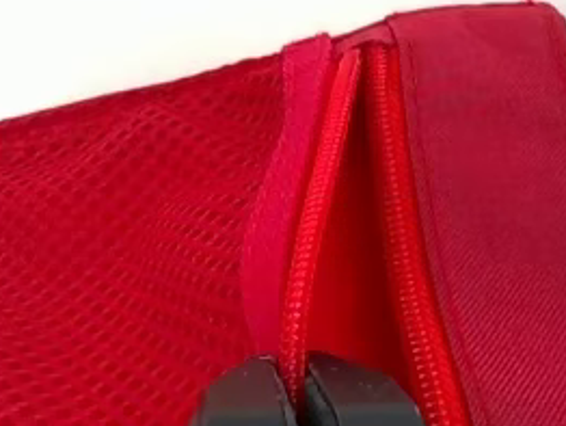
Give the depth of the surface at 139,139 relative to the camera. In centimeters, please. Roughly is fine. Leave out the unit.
16
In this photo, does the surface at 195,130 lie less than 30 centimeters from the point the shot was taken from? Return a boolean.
true
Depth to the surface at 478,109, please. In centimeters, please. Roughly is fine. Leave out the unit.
14
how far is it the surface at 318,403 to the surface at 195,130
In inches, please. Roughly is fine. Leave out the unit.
3
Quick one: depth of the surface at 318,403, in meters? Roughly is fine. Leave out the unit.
0.08
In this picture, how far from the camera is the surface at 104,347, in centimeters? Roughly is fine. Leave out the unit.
13
